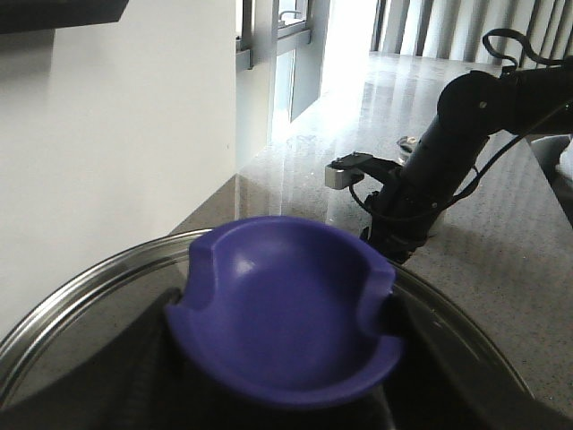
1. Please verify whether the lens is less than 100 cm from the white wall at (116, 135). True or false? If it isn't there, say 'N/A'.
true
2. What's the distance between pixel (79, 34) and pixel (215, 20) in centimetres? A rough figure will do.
approx. 27 cm
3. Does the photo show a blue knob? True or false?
true
